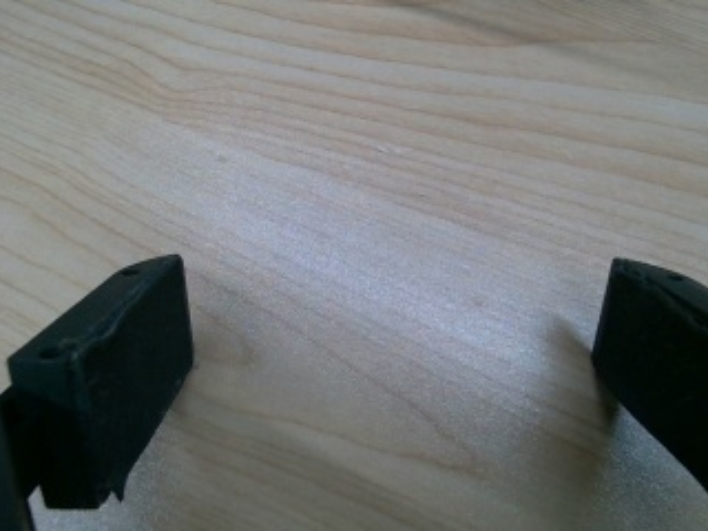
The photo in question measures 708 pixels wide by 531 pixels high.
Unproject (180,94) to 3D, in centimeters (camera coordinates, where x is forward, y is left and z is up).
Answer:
(13.4, 4.9, 4.8)

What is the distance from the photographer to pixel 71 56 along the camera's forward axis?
5.52 inches

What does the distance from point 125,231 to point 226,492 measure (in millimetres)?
64

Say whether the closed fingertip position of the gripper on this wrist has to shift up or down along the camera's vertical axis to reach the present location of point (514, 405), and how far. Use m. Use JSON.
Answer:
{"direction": "down", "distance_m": 0.022}

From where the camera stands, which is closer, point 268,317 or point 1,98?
point 268,317

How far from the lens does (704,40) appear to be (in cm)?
14.4

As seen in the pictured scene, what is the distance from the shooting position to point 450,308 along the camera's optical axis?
106mm

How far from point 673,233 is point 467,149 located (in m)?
0.053

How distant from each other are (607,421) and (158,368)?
0.085m

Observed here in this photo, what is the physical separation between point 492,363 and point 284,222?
0.057 meters

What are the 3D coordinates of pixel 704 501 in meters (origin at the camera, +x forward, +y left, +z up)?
(0.088, -0.065, -0.043)

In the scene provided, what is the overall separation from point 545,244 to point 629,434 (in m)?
0.043

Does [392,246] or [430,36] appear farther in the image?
[430,36]

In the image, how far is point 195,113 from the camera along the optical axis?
0.130 m

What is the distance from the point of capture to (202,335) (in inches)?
4.04

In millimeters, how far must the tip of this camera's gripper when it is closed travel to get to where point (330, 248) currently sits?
17

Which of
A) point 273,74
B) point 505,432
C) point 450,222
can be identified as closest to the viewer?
point 505,432

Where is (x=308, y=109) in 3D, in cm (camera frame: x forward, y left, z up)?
(13.1, 1.2, 4.3)

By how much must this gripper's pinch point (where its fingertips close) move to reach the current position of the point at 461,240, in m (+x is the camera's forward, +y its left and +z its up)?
(0.001, -0.017, 0.012)

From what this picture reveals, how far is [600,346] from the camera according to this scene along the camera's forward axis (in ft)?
0.318

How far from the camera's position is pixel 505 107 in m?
0.132

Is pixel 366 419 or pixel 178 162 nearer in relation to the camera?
pixel 366 419

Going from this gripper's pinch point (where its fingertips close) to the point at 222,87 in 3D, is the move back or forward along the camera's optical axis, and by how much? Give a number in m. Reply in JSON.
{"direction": "forward", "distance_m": 0.022}

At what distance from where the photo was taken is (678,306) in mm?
70

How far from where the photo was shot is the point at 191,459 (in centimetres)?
9.2

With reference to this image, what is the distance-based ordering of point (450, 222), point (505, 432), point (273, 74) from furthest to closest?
1. point (273, 74)
2. point (450, 222)
3. point (505, 432)

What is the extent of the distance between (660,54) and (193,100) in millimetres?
136
